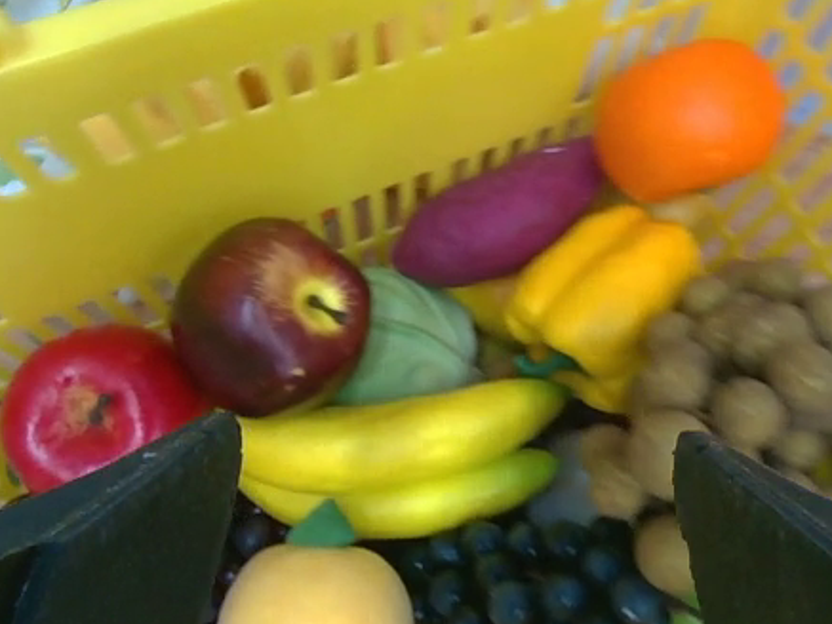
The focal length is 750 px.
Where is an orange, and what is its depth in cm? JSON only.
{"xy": [688, 117], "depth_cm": 28.9}
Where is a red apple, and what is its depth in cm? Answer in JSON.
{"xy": [94, 402], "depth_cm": 28.5}
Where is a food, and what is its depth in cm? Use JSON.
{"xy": [408, 455], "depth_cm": 29.8}
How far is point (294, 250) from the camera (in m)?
0.27
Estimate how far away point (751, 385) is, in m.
0.24
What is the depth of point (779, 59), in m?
0.31
